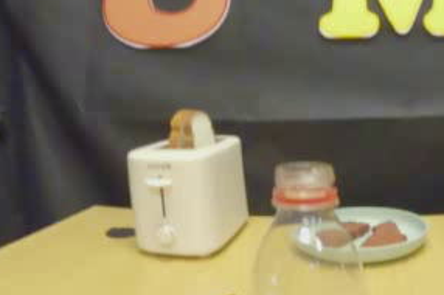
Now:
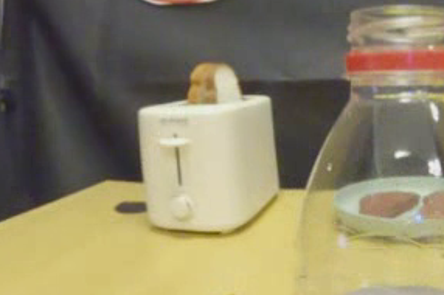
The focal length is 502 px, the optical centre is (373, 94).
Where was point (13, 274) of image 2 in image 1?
[29, 293]
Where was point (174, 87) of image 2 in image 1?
[155, 126]
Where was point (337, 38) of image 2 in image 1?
[300, 83]
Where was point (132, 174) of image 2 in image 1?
[120, 203]
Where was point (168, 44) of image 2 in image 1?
[148, 85]
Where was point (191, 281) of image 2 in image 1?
out of view
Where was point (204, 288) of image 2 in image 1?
out of view
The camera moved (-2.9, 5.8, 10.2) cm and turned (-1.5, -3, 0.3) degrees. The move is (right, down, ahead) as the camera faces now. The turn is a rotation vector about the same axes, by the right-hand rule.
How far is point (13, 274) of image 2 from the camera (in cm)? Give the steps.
Match in image 1: (29, 293)
Lens distortion: too large to triangulate
Depth ≈ 35.2 cm
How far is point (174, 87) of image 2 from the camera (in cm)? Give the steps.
Match in image 1: (155, 126)
Lens distortion: too large to triangulate
Depth ≈ 83.2 cm
